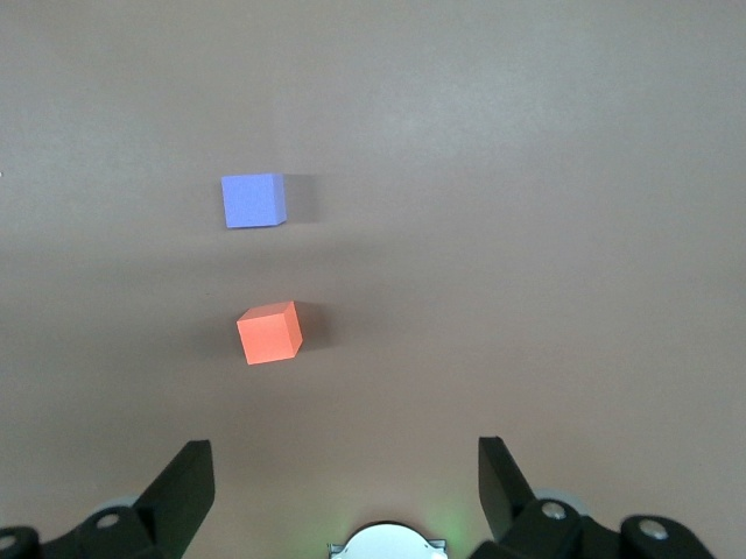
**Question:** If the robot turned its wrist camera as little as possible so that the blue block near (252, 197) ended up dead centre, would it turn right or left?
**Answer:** Left

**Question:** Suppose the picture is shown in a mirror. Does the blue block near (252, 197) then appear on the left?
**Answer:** No

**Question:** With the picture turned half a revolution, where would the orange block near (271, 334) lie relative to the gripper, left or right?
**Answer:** Right

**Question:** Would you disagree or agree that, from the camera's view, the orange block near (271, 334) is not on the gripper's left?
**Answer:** Disagree

